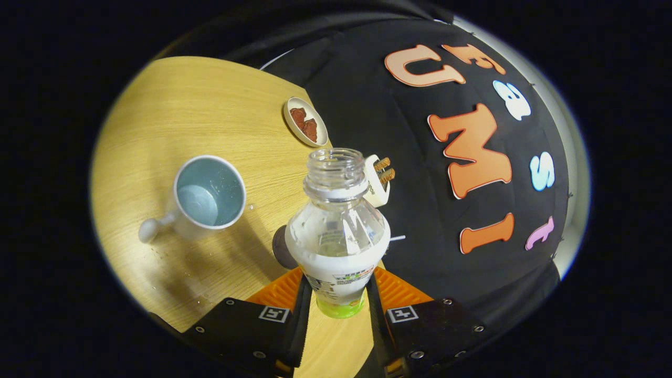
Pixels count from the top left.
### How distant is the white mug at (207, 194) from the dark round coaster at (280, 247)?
6.6 in.

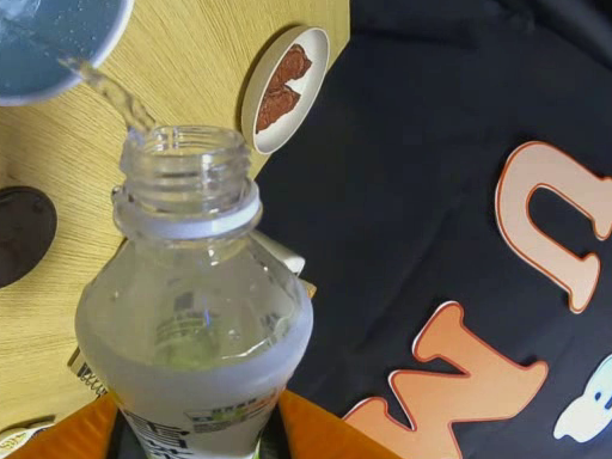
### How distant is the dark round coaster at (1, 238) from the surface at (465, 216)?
25.6 in.

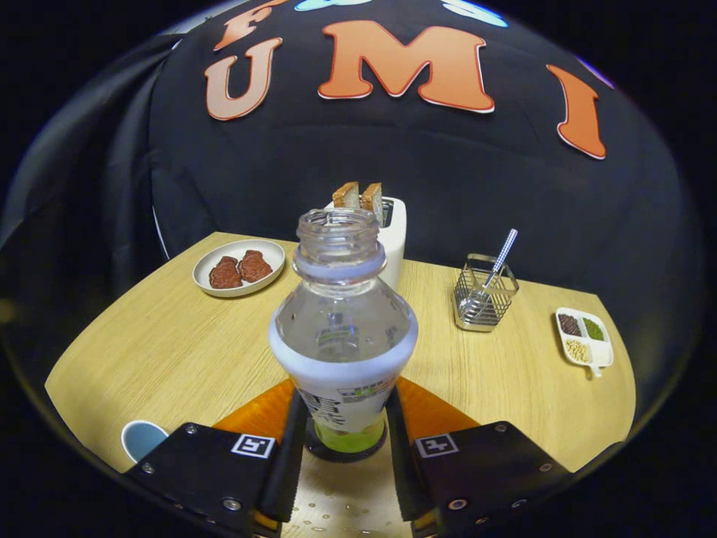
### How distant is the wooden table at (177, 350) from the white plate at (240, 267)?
9.0 in.

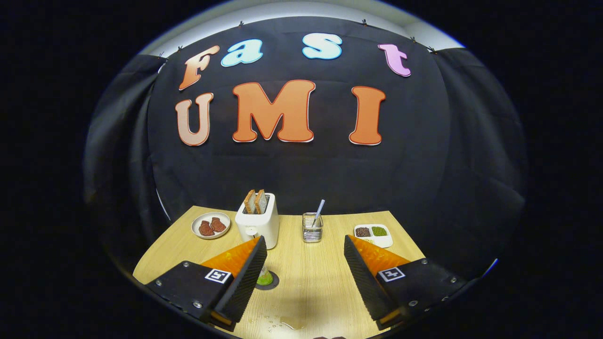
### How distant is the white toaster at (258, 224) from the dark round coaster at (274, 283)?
8.4 in.

